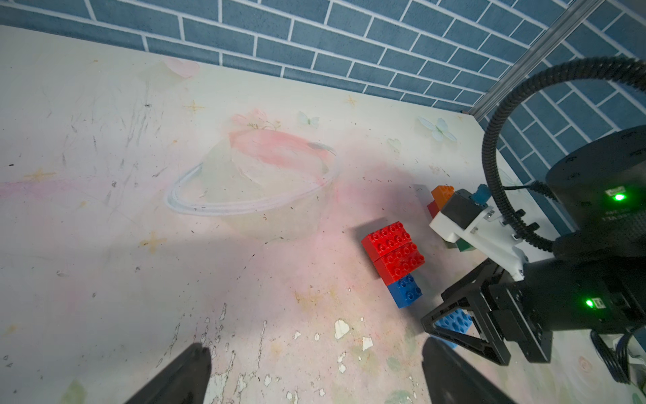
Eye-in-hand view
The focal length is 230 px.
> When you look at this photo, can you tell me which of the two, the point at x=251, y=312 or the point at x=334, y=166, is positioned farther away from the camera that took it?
The point at x=334, y=166
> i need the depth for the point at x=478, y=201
225 millimeters
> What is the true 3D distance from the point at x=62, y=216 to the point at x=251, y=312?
211 millimeters
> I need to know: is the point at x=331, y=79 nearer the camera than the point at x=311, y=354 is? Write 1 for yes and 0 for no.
0
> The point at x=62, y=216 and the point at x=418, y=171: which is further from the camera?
The point at x=418, y=171
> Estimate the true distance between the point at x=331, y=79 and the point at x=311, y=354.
512 millimeters
